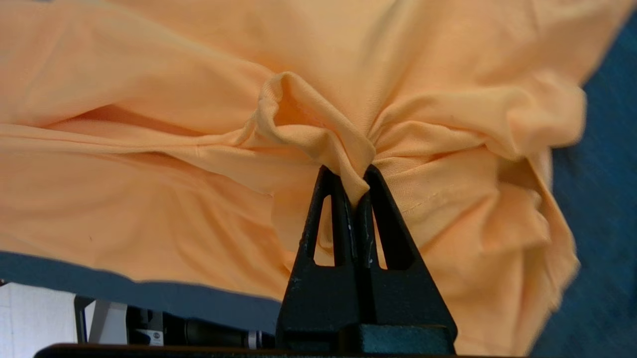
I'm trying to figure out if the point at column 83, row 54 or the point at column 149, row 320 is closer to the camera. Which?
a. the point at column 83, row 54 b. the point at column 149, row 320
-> a. the point at column 83, row 54
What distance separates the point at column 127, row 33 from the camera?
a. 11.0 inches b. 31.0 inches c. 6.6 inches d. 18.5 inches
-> c. 6.6 inches
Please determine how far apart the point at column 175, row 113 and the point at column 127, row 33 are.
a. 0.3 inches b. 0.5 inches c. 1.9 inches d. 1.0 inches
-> c. 1.9 inches
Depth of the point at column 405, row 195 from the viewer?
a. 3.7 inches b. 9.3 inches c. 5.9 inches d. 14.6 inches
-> c. 5.9 inches
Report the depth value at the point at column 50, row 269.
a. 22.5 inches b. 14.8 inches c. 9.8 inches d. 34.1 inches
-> c. 9.8 inches
